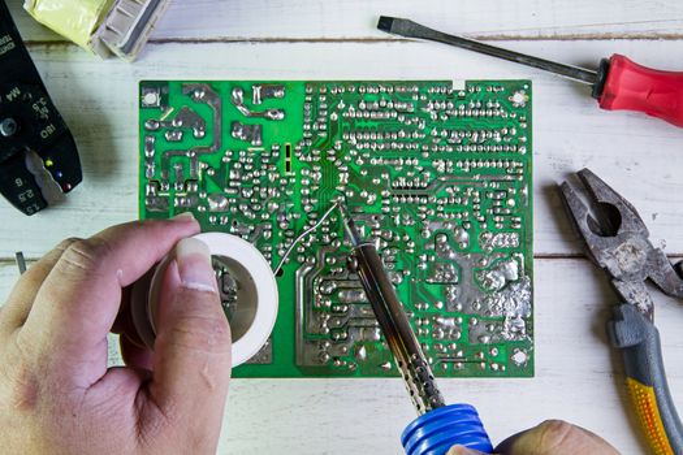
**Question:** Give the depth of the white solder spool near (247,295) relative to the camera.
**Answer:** ~346 mm.

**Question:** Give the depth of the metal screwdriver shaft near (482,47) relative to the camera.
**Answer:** ~409 mm.

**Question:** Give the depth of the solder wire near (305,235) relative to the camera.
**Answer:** ~405 mm.

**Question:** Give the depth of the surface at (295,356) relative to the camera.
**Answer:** ~405 mm.

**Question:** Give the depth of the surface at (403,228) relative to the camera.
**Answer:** ~407 mm.

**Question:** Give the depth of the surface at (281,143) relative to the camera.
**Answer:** ~409 mm.

